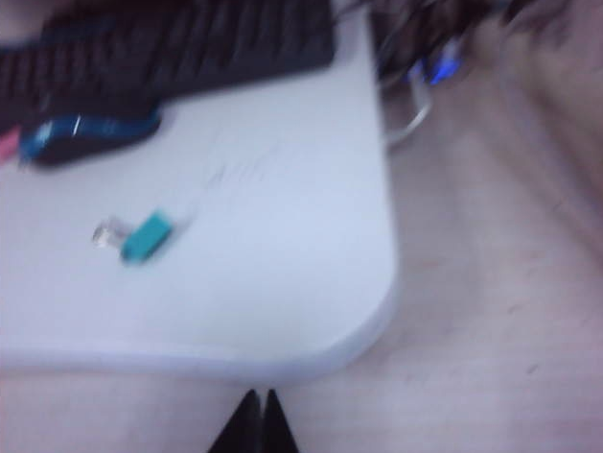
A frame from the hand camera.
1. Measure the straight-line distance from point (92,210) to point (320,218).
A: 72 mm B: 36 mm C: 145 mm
C: 145 mm
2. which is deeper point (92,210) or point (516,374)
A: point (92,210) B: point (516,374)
A: point (92,210)
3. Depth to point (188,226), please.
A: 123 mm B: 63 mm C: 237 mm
C: 237 mm
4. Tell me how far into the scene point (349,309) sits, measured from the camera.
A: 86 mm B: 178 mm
B: 178 mm
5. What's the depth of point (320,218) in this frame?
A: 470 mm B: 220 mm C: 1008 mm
B: 220 mm
